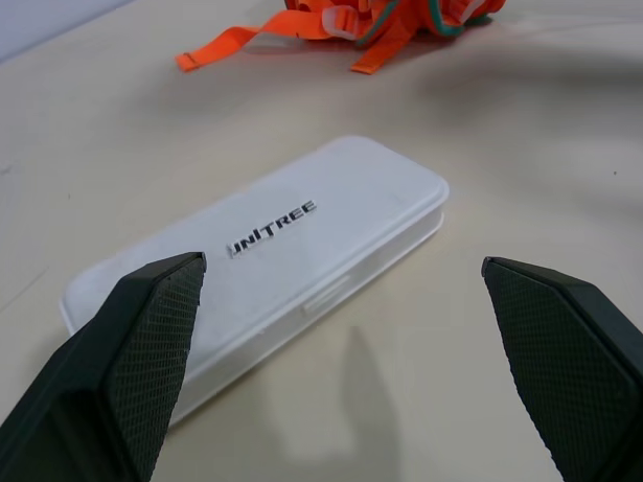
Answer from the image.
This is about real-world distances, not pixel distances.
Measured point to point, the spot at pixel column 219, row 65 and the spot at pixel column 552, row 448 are forty centimetres apart.
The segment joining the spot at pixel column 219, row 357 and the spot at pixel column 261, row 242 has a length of five centimetres.
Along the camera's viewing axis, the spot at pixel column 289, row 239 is eighteen centimetres out.
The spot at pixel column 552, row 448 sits seven centimetres from the camera.
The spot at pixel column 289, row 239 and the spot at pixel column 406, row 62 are twenty-five centimetres apart.
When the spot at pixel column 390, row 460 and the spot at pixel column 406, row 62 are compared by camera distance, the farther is the spot at pixel column 406, row 62.
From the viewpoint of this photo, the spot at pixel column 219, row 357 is fourteen centimetres away.
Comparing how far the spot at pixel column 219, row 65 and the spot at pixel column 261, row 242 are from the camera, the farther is the spot at pixel column 219, row 65.
